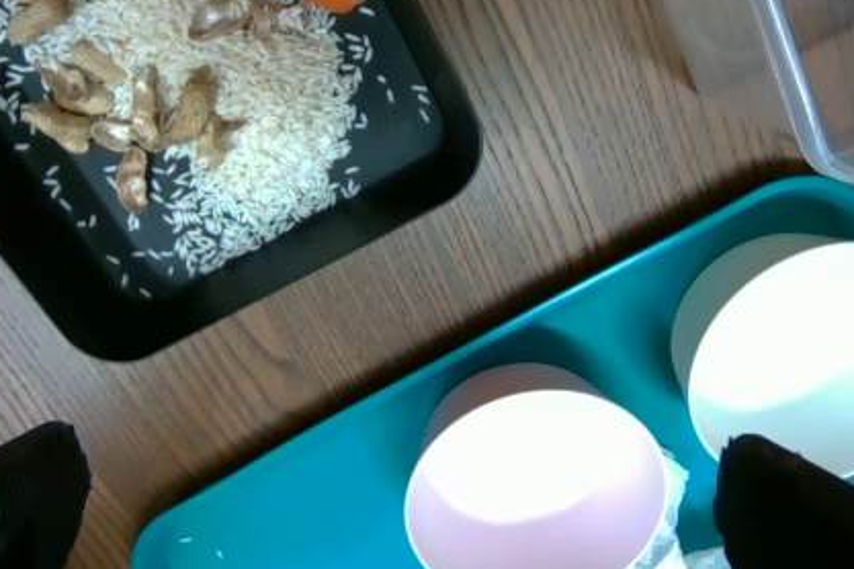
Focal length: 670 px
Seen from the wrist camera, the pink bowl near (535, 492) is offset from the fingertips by 2.7 inches right.
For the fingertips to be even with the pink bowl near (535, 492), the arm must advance 7.1 inches.
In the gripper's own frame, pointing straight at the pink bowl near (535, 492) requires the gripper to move down.
